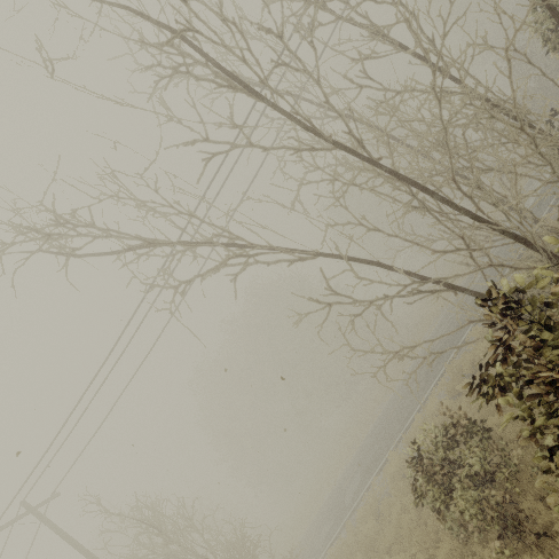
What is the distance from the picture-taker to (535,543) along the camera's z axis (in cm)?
563

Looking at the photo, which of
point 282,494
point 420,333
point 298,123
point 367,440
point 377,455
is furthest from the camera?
point 282,494

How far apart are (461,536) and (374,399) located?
2140cm

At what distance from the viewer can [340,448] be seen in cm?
3001

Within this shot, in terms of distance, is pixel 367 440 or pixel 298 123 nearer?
pixel 298 123

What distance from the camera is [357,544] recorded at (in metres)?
13.8

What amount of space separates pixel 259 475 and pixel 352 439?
18315 millimetres

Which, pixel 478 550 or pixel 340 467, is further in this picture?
pixel 340 467

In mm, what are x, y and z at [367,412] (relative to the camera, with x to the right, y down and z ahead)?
(7163, 10898, 28633)

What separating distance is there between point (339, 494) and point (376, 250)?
3254 centimetres

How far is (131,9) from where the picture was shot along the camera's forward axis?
5.54 metres

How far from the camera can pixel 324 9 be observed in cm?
662

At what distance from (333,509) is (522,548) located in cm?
1636

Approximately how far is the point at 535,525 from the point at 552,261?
16.1ft

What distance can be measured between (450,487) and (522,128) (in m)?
6.28

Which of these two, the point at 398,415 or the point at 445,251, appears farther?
the point at 398,415

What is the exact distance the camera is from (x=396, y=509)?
11572 mm

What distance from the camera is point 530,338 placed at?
13.7ft

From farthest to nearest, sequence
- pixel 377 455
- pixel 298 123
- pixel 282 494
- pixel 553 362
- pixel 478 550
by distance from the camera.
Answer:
1. pixel 282 494
2. pixel 377 455
3. pixel 478 550
4. pixel 298 123
5. pixel 553 362
